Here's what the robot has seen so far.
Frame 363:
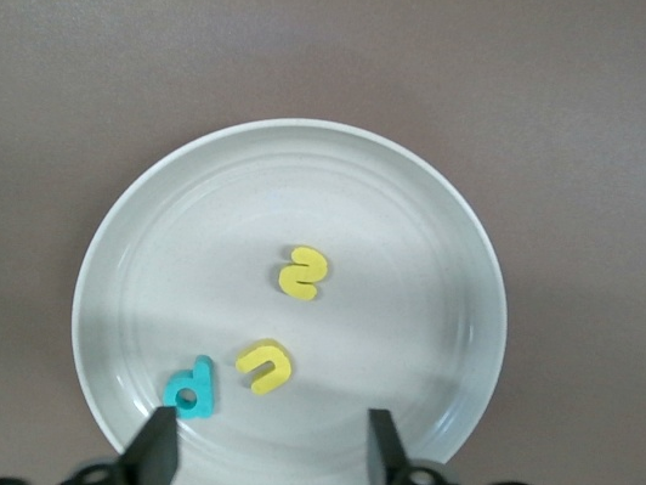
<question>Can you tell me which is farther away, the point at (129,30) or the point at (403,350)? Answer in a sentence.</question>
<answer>The point at (403,350) lies farther out.</answer>
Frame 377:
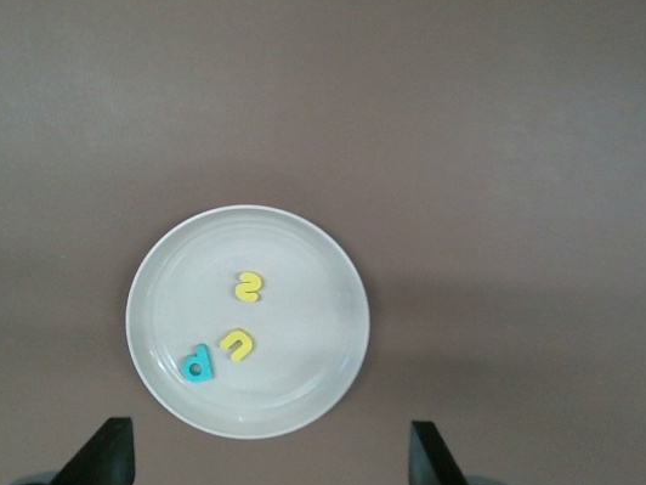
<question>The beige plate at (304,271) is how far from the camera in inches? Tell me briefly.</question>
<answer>About 15.7 in from the camera.</answer>
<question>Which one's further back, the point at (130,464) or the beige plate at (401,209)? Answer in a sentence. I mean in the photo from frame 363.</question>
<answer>The beige plate at (401,209) is farther.</answer>
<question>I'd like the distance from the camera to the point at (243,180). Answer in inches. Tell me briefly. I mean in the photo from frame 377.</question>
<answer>Close to 15.4 in.</answer>
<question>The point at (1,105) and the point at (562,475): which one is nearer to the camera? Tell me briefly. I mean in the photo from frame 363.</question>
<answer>Going with the point at (1,105).</answer>
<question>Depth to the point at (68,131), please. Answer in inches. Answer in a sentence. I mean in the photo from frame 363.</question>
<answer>I'd estimate 8.3 in.</answer>
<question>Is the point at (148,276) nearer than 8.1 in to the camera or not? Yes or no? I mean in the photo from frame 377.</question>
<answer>no</answer>
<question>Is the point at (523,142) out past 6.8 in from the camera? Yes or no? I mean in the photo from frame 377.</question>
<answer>yes</answer>
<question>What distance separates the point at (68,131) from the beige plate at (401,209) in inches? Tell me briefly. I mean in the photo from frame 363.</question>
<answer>Approximately 6.2 in.</answer>
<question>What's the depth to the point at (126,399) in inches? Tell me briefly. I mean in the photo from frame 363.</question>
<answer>Close to 8.7 in.</answer>
